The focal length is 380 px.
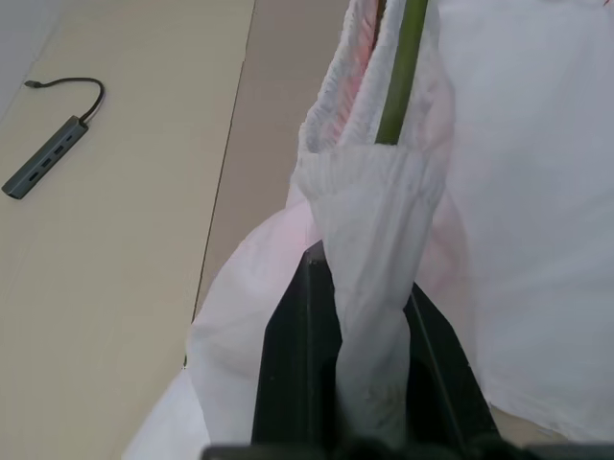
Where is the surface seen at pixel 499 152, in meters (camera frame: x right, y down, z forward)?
(0.119, -0.051, 0.235)

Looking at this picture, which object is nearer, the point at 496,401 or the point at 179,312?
the point at 496,401

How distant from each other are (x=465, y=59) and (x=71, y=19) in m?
0.625

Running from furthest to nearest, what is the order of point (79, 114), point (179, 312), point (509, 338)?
point (79, 114) → point (179, 312) → point (509, 338)

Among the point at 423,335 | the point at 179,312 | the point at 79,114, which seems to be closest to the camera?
the point at 423,335

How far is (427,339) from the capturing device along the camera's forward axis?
0.063m

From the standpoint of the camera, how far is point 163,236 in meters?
0.329

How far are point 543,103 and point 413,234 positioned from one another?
244mm

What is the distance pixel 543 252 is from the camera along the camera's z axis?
0.219 meters

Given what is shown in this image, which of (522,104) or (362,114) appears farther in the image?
(522,104)

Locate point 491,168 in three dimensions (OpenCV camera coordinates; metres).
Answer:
(0.113, -0.041, 0.233)

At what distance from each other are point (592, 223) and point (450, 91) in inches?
4.74

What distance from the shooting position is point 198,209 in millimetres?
327

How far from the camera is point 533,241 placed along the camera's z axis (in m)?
0.224

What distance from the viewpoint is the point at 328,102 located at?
0.325 feet

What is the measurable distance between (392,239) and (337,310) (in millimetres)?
15

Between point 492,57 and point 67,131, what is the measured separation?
0.442m

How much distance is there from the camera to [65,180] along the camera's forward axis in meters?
0.416

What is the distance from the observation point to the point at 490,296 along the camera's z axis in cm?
20.2

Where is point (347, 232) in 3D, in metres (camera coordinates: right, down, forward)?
(0.007, 0.000, 0.064)

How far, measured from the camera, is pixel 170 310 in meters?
0.293

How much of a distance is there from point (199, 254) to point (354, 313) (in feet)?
0.858

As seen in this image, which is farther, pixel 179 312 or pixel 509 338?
pixel 179 312
